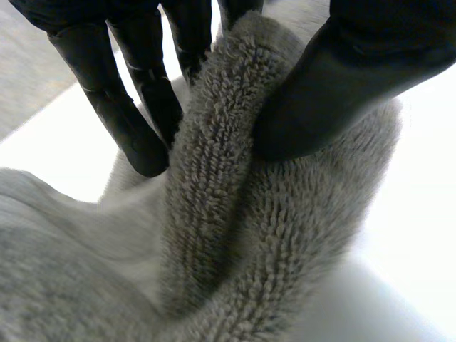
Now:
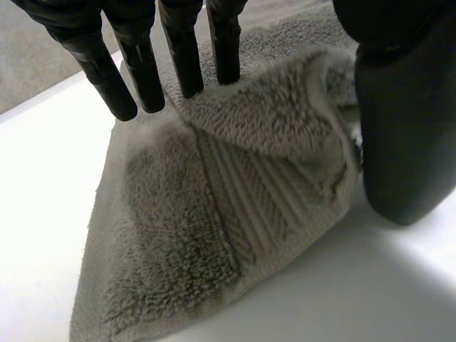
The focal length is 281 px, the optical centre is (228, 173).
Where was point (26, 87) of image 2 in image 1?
out of view
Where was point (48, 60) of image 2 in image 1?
out of view
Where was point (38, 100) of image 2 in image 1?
out of view
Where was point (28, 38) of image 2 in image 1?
out of view
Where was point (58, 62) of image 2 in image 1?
out of view
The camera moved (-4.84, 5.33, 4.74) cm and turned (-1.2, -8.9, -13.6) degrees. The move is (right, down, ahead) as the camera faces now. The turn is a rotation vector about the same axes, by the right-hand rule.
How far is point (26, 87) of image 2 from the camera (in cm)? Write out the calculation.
Same point in image 1: out of view, so can't triangulate
Estimated depth ≈ 60.8 cm
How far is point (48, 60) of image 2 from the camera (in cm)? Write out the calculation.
Same point in image 1: out of view, so can't triangulate
Estimated depth ≈ 60.0 cm
